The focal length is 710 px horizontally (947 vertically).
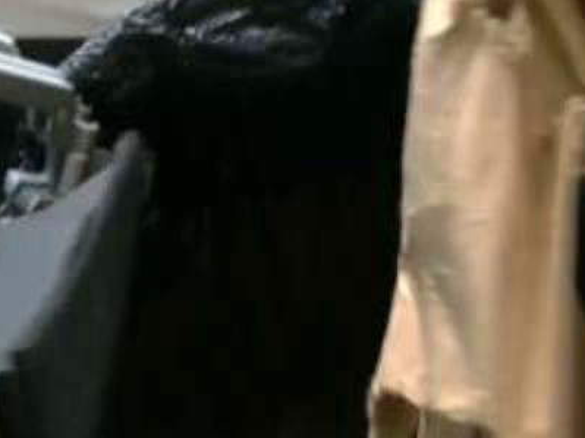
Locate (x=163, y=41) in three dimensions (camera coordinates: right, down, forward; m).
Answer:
(-0.038, -0.039, 0.209)

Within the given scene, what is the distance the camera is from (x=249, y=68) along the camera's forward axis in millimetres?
213

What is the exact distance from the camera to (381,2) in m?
0.210

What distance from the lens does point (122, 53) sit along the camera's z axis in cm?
20.9

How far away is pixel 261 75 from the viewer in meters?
0.215

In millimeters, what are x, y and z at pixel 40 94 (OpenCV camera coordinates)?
(-68, -25, 191)

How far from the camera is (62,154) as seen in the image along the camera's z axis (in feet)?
0.684

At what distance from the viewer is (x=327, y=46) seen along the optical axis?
21.4 cm

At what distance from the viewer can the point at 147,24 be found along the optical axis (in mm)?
211

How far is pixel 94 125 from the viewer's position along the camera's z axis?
0.699 ft

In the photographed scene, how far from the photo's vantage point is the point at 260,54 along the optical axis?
0.697 feet
